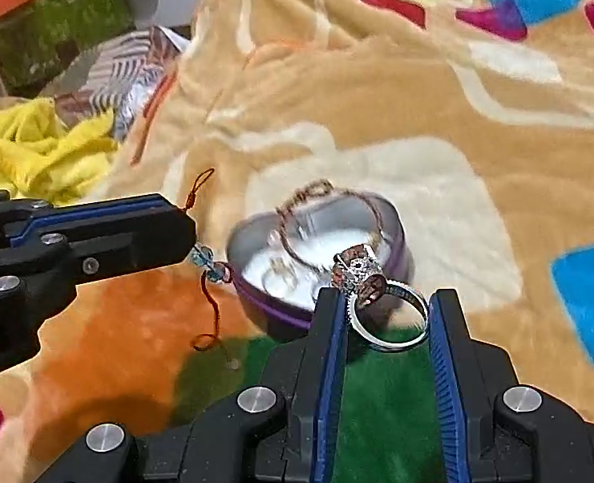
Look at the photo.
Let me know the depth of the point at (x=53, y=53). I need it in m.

Its depth is about 1.492m.

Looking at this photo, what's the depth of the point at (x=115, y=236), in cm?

The depth is 14.0cm.

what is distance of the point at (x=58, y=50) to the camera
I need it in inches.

That's 49.3in.

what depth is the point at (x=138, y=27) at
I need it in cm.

I'd say 184.8cm.

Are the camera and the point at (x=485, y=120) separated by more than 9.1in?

Yes.

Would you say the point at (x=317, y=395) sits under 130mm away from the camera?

Yes.

